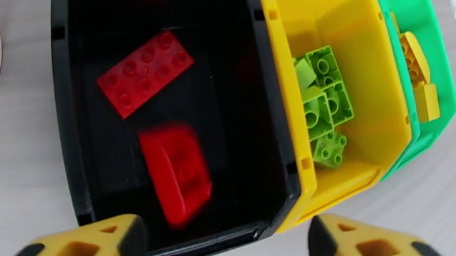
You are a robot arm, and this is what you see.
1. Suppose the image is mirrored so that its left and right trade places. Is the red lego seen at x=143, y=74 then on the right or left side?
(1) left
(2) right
(2) right
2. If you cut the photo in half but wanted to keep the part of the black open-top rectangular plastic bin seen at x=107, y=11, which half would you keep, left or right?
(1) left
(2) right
(1) left
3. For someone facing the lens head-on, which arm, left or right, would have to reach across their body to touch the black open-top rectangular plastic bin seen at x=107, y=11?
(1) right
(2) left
(2) left
